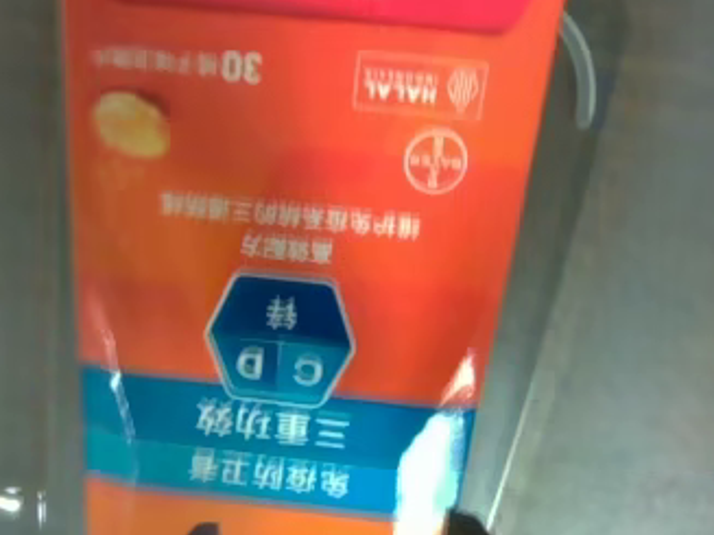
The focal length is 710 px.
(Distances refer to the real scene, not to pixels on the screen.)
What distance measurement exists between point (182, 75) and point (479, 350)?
62mm

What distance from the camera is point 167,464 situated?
0.118 metres

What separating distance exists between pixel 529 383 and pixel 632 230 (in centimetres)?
4.0

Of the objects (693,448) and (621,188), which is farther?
(693,448)

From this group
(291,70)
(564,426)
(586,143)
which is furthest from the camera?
(564,426)

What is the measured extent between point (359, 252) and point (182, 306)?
0.029 metres

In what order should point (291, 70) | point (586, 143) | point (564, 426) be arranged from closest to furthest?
point (291, 70), point (586, 143), point (564, 426)

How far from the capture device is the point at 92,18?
0.098m

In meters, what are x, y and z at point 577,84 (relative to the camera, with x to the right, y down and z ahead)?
(0.043, -0.036, 0.144)

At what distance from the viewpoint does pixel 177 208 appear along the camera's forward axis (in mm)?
106

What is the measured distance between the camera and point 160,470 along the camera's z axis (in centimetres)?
11.9

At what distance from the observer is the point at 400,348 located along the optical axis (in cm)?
11.3

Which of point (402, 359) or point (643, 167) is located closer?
point (402, 359)

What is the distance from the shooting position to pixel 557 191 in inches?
5.94

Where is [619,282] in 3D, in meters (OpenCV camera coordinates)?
(0.056, 0.004, 0.158)

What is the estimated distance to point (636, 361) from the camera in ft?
0.538

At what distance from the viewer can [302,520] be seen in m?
0.122

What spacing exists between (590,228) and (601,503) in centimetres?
7.1

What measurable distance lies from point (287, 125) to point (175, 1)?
23mm

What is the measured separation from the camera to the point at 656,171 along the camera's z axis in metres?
0.150

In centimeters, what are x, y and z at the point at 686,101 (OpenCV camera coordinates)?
(6.5, -3.2, 14.6)

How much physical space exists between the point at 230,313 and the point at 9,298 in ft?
0.246
